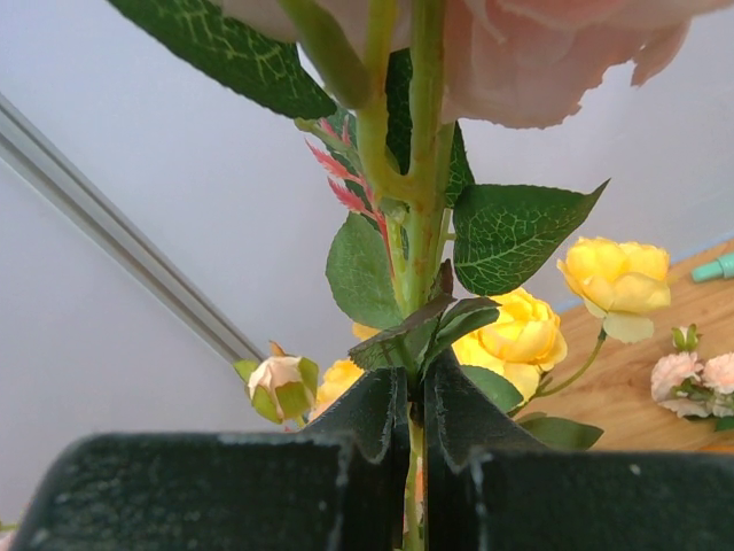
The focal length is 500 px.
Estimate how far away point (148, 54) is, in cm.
46.9
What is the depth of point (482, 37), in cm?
7.4
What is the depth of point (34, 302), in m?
0.43
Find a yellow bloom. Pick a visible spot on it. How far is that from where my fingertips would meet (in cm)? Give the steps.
Where the fingertips would meet: pixel (418, 338), depth ≈ 14.9 cm
Yellow bloom: pixel (615, 272), depth ≈ 24.4 cm
Forward = object depth − fingertip depth = 24.4 − 14.9 = 9.5 cm
Right of the fingertips ≈ 9.6 cm
Down from the fingertips ≈ -2.1 cm
Distance = √(forward² + right² + down²) = √(9.5² + 9.6² + (-2.1)²) = 13.7 cm
